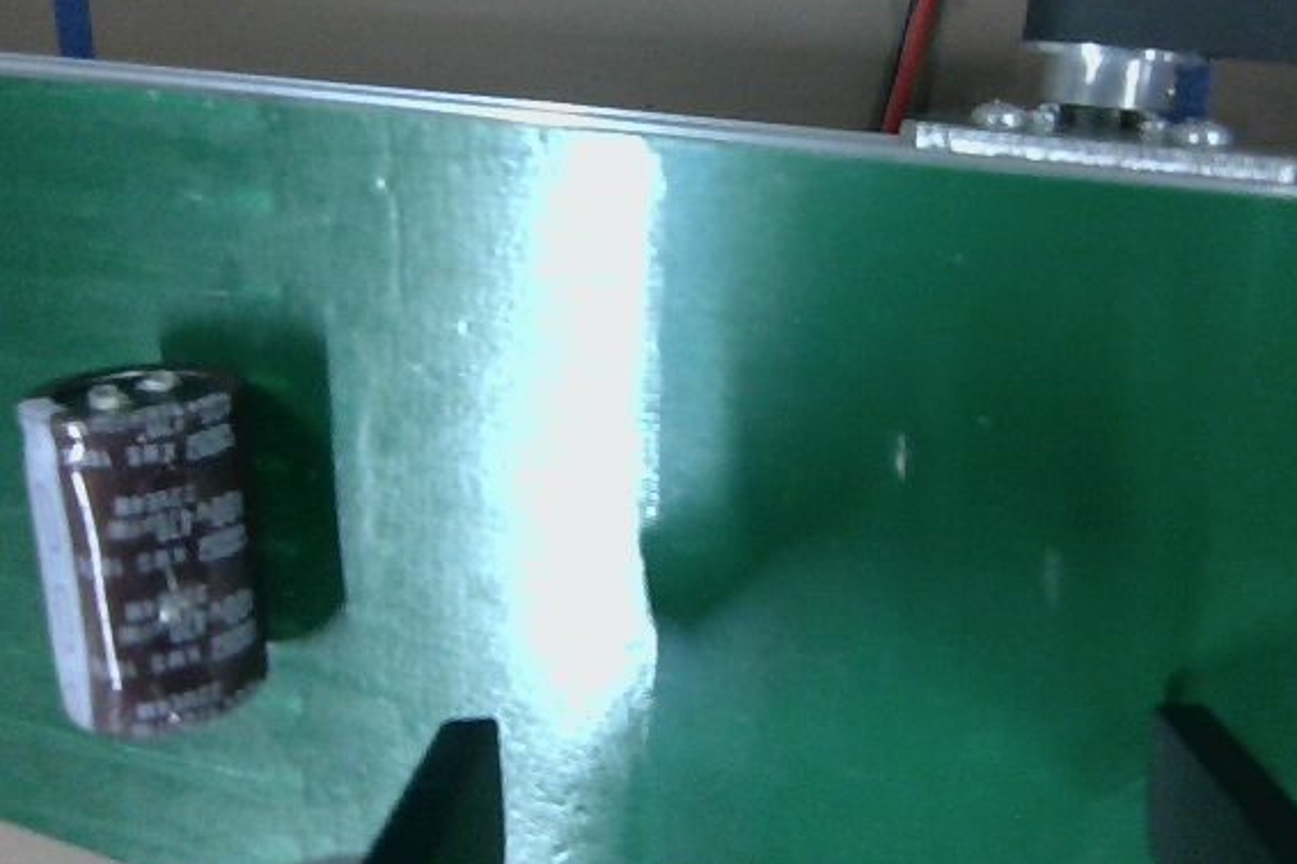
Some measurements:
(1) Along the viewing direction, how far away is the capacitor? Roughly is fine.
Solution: 6 in from the camera.
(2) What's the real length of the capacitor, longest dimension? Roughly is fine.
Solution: About 2 in, I think.
